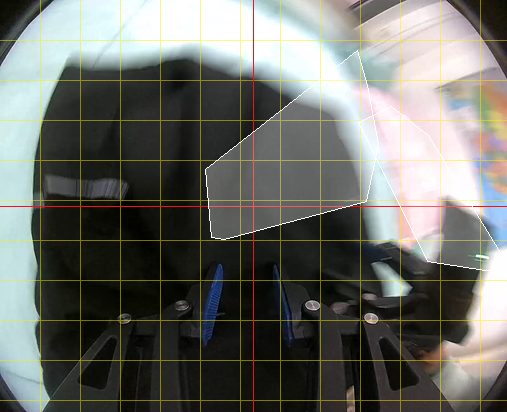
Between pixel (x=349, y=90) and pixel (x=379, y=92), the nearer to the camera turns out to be pixel (x=349, y=90).
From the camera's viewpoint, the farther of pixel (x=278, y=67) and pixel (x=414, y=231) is pixel (x=414, y=231).
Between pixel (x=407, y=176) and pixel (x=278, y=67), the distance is 23.4 in.
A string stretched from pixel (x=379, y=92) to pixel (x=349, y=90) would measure 11.3 in.
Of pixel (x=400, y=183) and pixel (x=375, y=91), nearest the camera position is pixel (x=400, y=183).
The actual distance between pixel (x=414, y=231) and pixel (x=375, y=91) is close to 25.3 in.
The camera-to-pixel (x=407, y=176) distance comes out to 21.4 in.
